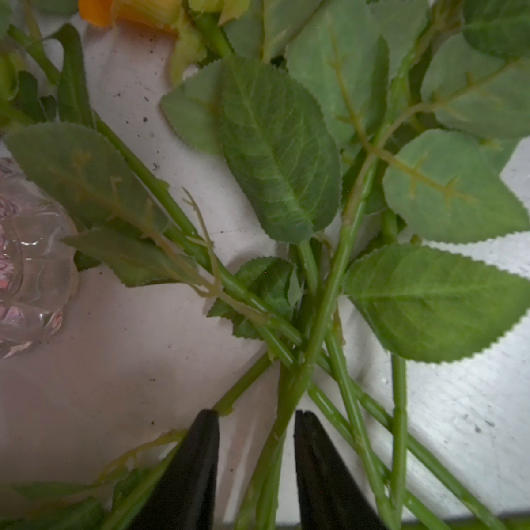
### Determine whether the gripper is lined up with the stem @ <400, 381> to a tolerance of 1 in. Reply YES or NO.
NO.

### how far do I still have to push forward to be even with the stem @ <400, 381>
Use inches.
0.7 in.

